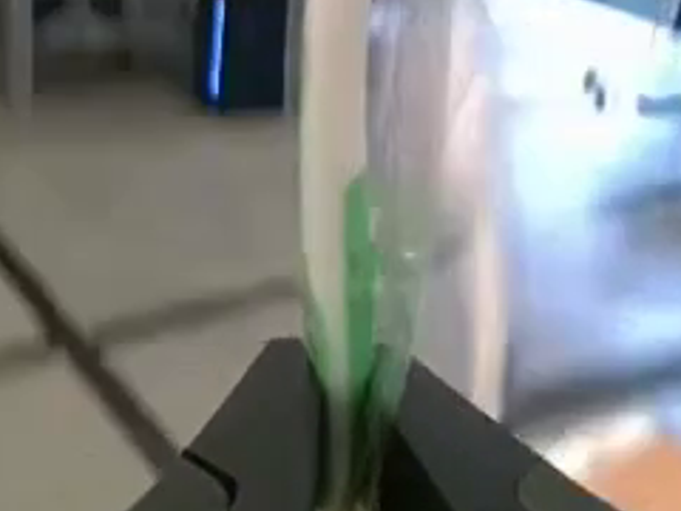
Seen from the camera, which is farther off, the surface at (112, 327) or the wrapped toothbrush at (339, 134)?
surface at (112, 327)
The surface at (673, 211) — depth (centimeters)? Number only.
303.1
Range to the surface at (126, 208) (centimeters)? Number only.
251.5
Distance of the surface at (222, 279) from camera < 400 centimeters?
Yes
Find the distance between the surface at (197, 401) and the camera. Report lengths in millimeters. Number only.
1777
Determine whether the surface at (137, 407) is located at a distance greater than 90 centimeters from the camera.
Yes
